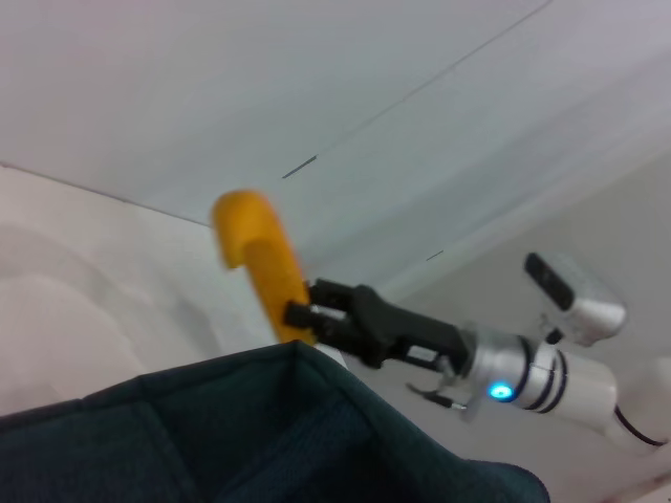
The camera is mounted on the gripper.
Input: Is the spot at (23, 366) nearer the camera than the spot at (491, 313), or is it the reverse?
Output: the spot at (23, 366)
Input: Is the spot at (576, 116) nearer the camera than the spot at (87, 268), or is it the reverse?
Output: the spot at (87, 268)
Input: Is the spot at (576, 441) nearer the camera than the spot at (543, 147), or is it the reverse?
Output: the spot at (543, 147)
Input: I'd like to know the distance between the spot at (543, 147) and the spot at (87, 268). Report lengths in millimeters.
Output: about 699 millimeters
Input: What is the distance between the camera and the spot at (483, 38) (millimeters)?
Output: about 575 millimeters
Input: How far would I have to move to get from the spot at (491, 313) to the spot at (23, 366) in a straight line (millimeters)?
Output: about 1279 millimeters
Input: how far is the spot at (576, 116) from the spot at (576, 441) in real life
Report lengths in millimeters.
Output: about 885 millimeters
